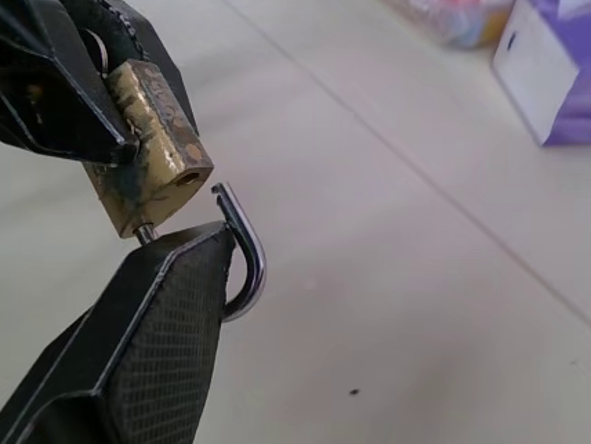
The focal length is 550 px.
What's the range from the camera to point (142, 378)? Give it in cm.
Maybe 7 centimetres.
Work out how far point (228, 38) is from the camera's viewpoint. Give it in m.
Maybe 0.41 metres.
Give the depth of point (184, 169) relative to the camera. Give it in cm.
Looks like 10 centimetres.
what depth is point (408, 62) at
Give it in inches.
I'd estimate 16 inches.
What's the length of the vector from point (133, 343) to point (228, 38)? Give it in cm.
My estimate is 38 centimetres.
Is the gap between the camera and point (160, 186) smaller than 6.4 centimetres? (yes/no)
no
